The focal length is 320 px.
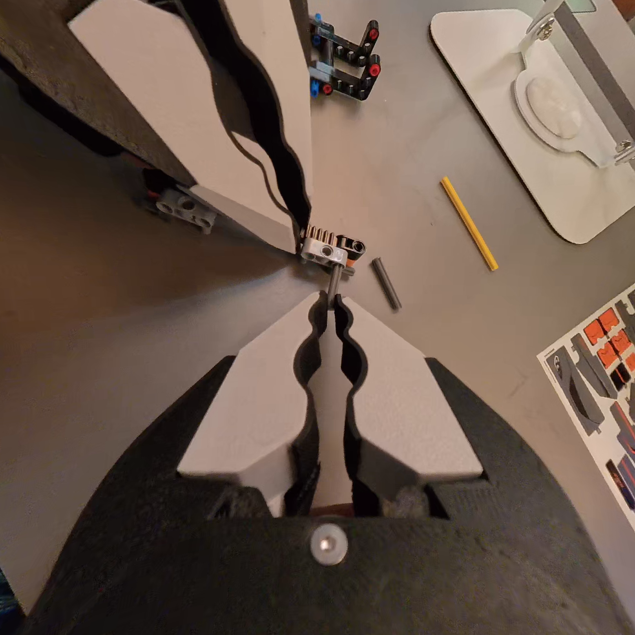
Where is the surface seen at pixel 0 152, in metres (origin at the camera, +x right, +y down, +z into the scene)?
(-0.129, -0.067, 0.138)

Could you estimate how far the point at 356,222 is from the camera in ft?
0.61

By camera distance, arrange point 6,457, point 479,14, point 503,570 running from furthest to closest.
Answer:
point 479,14 → point 6,457 → point 503,570

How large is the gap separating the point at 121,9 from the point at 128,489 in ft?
0.34

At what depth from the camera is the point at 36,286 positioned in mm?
129

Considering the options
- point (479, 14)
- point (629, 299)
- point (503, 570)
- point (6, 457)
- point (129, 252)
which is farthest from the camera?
point (479, 14)

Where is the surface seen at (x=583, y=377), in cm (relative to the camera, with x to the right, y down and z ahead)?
(18.6, 4.2, 21.0)

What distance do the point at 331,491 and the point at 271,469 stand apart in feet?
0.29

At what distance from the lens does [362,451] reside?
6.9 cm

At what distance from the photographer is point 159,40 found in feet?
0.27

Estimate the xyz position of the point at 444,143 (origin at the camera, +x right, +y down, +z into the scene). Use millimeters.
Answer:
(95, -127, 231)

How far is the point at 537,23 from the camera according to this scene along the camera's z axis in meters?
0.27

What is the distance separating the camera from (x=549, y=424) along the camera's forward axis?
189mm

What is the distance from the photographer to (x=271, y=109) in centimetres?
11.6

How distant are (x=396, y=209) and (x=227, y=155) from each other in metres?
0.12

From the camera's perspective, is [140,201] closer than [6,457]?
No

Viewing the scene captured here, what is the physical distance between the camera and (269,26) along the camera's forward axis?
101 millimetres

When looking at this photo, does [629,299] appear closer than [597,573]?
No

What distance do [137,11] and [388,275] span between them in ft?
0.47

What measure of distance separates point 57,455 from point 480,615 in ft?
0.45

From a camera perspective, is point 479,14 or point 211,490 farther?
point 479,14

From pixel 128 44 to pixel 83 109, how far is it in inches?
0.75

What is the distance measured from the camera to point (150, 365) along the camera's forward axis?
0.436 feet
